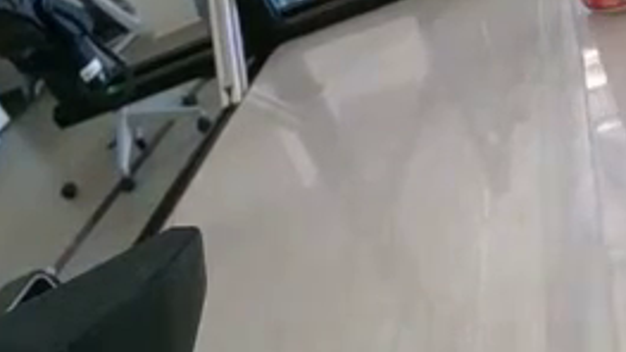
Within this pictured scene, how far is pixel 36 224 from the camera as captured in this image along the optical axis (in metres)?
2.933

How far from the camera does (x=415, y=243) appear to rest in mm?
420

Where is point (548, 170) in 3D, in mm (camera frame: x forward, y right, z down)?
(415, 130, -3)

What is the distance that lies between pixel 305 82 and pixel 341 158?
0.182 m

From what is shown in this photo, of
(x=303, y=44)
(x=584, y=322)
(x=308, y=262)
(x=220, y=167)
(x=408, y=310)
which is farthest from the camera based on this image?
(x=303, y=44)

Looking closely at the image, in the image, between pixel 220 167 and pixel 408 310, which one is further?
pixel 220 167

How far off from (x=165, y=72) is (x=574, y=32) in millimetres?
468

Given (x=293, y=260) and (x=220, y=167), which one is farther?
(x=220, y=167)

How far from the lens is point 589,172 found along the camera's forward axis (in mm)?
395

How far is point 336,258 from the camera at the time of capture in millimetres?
448

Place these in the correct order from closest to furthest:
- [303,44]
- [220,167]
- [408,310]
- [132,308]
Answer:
[132,308] → [408,310] → [220,167] → [303,44]

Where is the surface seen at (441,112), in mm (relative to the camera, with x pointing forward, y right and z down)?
(534, 91, -44)

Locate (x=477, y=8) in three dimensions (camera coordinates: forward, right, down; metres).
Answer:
(0.664, 0.145, -0.148)

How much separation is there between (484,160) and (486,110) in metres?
0.062

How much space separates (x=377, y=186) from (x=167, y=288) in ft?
1.310

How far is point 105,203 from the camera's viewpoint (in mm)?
2802

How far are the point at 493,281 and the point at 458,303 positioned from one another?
0.065 feet

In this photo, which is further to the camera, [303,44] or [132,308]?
[303,44]

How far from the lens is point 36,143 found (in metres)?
3.856

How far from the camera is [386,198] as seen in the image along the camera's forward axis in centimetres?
47.6

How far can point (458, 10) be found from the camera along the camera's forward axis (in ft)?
2.234

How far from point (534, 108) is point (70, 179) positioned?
291.7 cm

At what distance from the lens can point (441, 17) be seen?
2.242 ft
